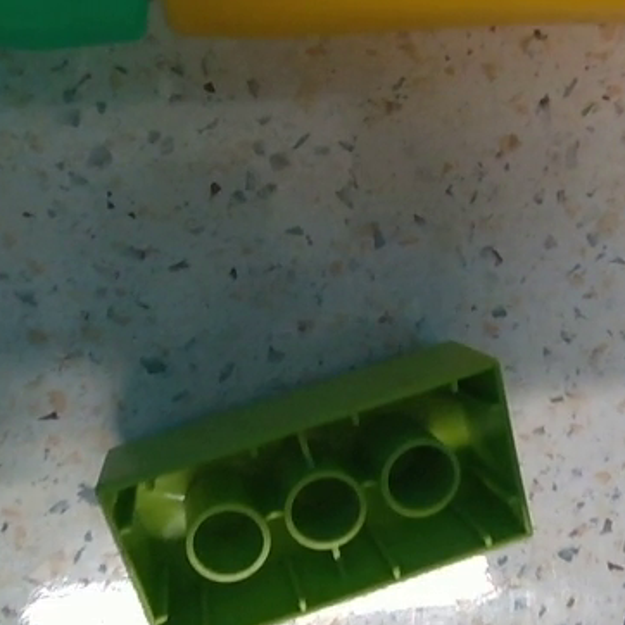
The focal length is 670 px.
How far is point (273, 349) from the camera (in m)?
0.120
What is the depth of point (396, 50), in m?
0.111
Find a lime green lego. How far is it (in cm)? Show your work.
Pixel: (275, 510)
Opposite edges: (124, 560), (509, 427)
Apparent span = √((509 − 124)² + (560 − 427)²) = 407 px
Real span ≈ 6.3 cm
Depth = focal length × real span / apparent span = 670 × 6.3 / 407 = 10.4 cm
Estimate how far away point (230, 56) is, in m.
0.107
